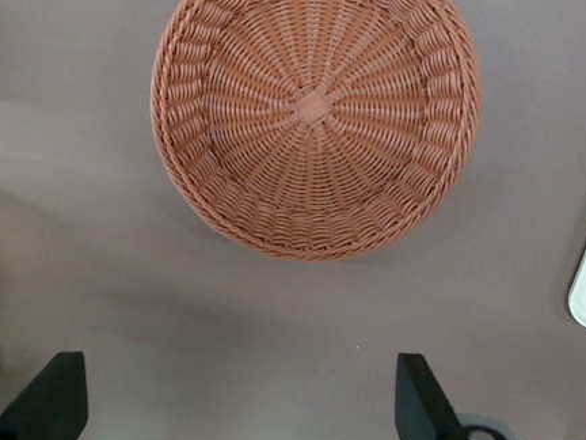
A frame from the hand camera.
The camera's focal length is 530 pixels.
The point at (300,109) sits 51.5 cm from the camera.
Measured from the camera, the point at (394,374) is 61.3 cm away.
In this image, the depth of the point at (208,261) is roughly 58.8 cm.
The point at (457,326) has a depth from the camera of 58.7 cm.
The straight-line distance between the point at (270,114) and the point at (394,374) is 32.7 cm.
The scene depth at the point at (270,114) is 51.6 cm.
From the viewpoint of this photo, the point at (251,25) is 49.0 cm away.
From the viewpoint of this photo, the point at (178,394) is 64.9 cm away.
